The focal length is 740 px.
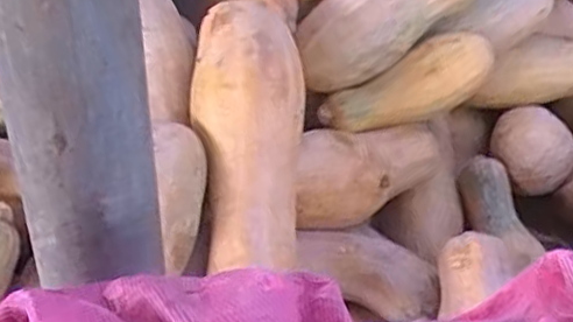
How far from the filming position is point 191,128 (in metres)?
0.80

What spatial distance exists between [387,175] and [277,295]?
0.74 m

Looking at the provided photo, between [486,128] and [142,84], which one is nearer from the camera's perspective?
[142,84]

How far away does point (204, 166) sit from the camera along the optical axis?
31.13 inches

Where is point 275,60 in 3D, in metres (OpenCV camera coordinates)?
(-0.012, -0.110, 0.805)

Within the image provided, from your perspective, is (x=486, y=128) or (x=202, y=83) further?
(x=486, y=128)

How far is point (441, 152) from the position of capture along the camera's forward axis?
1092 millimetres

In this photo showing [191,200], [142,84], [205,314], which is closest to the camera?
[205,314]

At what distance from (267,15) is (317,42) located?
0.15m

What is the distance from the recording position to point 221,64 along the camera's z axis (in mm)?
807

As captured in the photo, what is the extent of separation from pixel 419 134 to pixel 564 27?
17.15 inches

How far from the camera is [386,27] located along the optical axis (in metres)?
1.00

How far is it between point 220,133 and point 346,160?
20.3cm

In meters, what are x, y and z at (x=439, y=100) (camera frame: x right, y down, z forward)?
(0.213, -0.084, 1.032)

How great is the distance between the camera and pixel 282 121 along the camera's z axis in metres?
0.79

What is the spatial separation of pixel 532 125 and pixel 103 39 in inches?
37.68

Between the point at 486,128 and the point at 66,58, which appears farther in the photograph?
the point at 486,128

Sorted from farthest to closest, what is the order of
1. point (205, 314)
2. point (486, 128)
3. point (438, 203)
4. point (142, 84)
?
point (486, 128) → point (438, 203) → point (142, 84) → point (205, 314)

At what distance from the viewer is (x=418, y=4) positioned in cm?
100.5

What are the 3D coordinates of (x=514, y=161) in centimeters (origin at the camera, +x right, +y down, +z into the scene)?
(34.2, 0.1, 111.4)

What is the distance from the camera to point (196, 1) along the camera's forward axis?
1.08 m

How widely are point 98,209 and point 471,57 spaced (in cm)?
81.2

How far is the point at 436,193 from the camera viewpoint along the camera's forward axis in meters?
1.09
